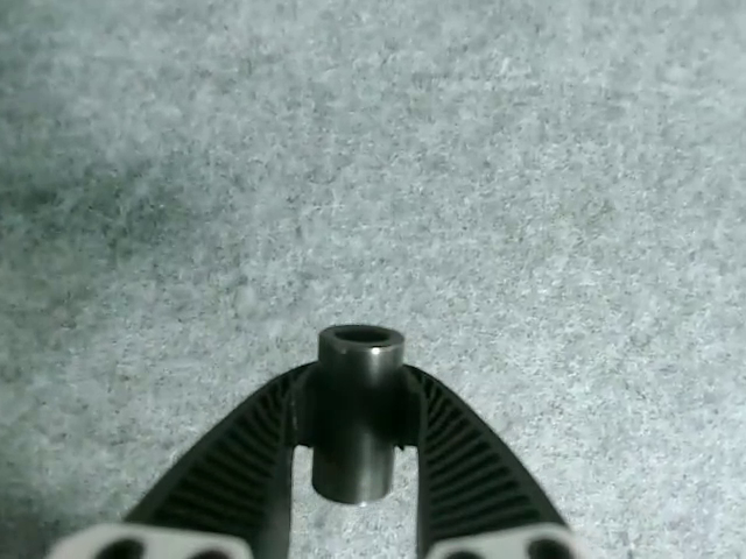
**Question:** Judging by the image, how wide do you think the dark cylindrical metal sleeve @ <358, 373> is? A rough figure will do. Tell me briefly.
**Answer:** About 0.02m across.

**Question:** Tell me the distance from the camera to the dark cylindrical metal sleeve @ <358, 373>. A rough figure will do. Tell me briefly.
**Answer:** Somewhere near 0.12m.

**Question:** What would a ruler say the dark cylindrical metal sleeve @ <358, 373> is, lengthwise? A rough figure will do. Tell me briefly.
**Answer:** It's about 0.04m long.

